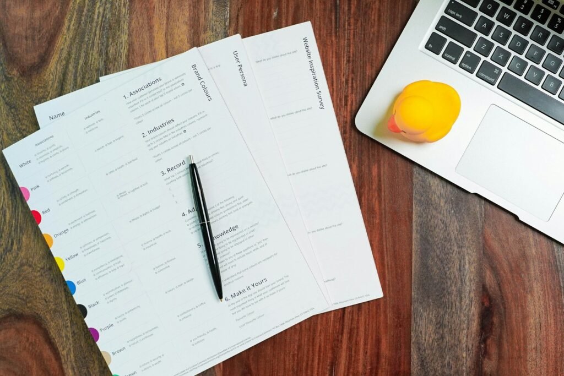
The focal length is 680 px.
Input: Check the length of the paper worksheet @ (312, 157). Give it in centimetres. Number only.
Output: 28.3
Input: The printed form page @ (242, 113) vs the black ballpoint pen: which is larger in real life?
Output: printed form page
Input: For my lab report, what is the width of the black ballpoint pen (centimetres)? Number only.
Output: 1.0
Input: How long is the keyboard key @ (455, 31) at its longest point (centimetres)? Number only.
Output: 3.8
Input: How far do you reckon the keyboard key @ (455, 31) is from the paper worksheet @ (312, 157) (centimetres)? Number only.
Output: 18.2
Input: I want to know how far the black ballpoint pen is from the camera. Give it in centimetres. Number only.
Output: 64.9
